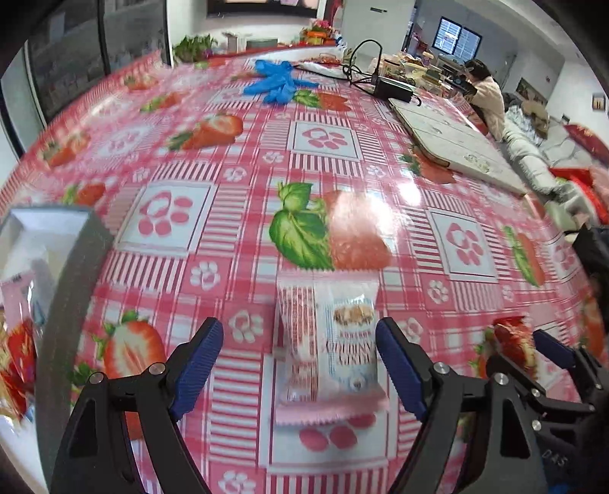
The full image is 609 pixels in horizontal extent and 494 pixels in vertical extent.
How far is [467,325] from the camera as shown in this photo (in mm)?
134

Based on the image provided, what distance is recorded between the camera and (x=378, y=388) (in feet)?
0.323

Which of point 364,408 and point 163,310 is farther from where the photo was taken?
point 163,310

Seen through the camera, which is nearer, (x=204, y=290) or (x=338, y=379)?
(x=338, y=379)

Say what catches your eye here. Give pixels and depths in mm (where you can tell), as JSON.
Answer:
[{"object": "grey box", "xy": [76, 243]}, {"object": "red packet", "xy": [514, 342]}, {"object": "strawberry tablecloth", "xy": [324, 141], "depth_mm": 220}]

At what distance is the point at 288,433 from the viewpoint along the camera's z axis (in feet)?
0.312

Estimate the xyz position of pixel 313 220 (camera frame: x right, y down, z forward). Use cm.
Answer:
(0.9, -2.7, 16.3)

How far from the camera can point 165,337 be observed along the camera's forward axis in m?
0.112

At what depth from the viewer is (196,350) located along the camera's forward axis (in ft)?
0.268

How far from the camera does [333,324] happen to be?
109 mm

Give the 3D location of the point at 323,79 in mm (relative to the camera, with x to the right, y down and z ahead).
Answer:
(45, -346, 349)

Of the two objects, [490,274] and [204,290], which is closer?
[204,290]

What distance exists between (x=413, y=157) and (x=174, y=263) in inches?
10.32

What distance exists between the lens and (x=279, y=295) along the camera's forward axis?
0.389ft

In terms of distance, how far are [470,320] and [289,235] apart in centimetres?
14.8

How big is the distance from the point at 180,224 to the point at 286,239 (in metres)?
0.077

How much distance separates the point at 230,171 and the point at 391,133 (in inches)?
8.14

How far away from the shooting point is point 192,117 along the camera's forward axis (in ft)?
0.757
